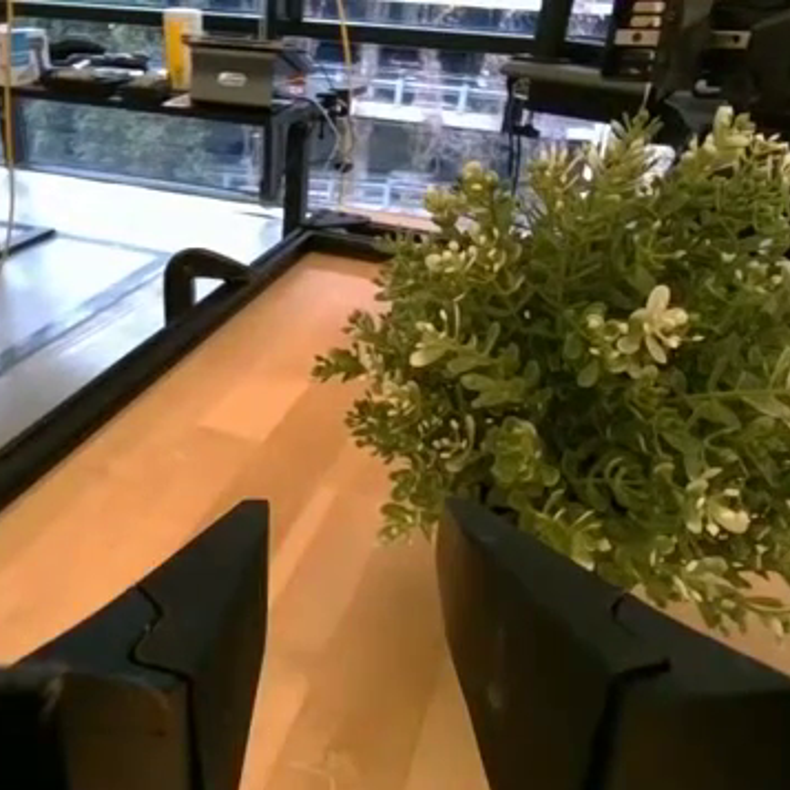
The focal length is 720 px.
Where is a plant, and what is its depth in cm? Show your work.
Position in the image: (622, 383)
Edges: (553, 151), (676, 599)
Apparent size = √((676 − 553)² + (599 − 151)²) = 465 px
Physical size ≈ 13.7 cm
Depth = focal length × physical size ÷ apparent size = 720 × 13.7 ÷ 465 = 21.2 cm
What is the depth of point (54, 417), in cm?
41.5
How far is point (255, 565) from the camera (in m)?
0.083
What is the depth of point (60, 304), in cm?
247.3
